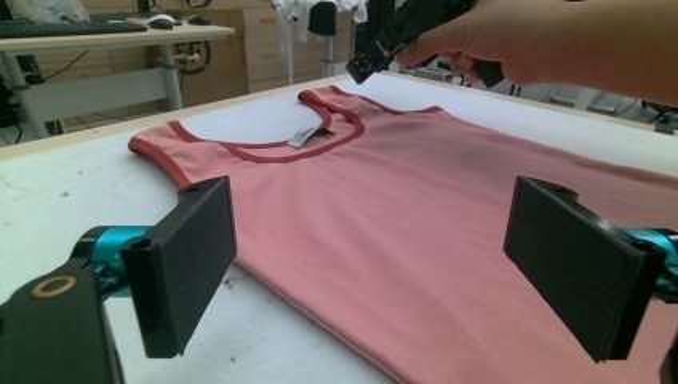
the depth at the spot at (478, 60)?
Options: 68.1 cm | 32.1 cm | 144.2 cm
32.1 cm

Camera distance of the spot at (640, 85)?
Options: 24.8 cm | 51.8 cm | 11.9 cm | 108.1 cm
24.8 cm

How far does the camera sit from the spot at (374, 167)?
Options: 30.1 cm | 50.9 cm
30.1 cm

